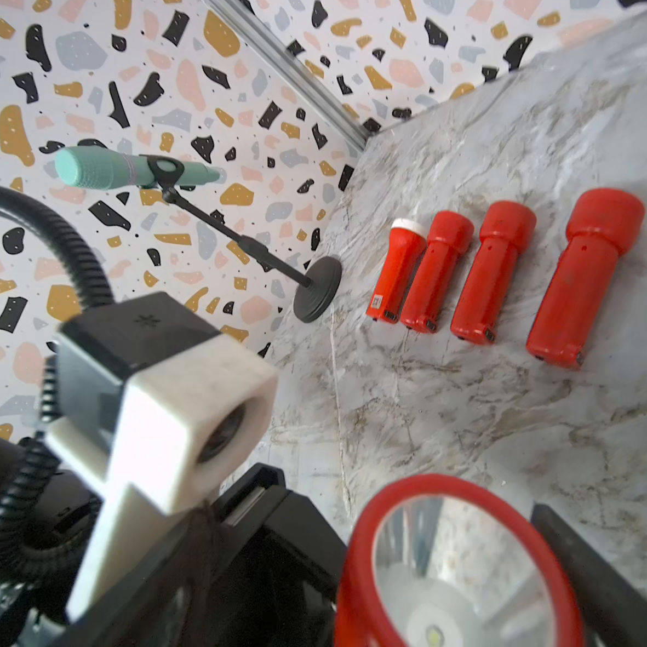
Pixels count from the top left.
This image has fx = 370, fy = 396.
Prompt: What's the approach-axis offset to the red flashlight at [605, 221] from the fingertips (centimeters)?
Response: 19.6 centimeters

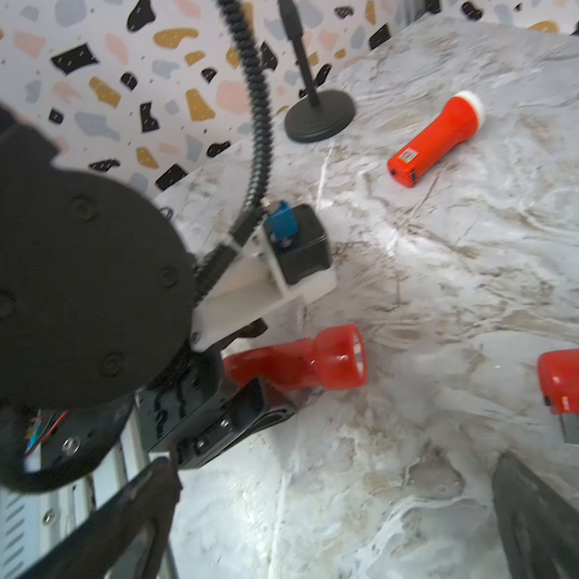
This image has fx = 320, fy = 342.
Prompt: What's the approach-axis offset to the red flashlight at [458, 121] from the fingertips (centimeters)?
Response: 34.2 centimeters

